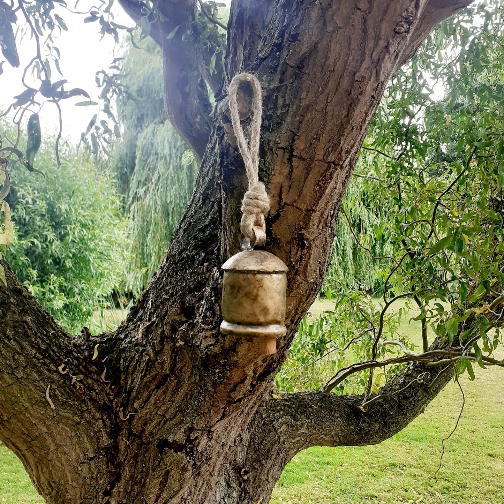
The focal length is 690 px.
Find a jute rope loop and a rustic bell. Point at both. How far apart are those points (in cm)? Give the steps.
Jute rope loop: at (250, 159), depth ≈ 110.3 cm
Rustic bell: at (254, 298), depth ≈ 107.9 cm
Gap across the image ≈ 21.9 cm
Depth gap = 110.3 - 107.9 = 2.4 cm
Distance = sqrt(gap across the image^2 + depth gap^2) = sqrt(21.9^2 + 2.4^2) = 22.0 cm
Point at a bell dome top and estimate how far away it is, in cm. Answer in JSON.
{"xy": [255, 262], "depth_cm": 109.1}
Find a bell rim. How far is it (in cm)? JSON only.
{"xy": [253, 330], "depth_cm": 107.6}
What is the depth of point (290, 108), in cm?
122.1
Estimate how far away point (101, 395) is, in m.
1.50
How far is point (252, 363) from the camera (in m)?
1.31
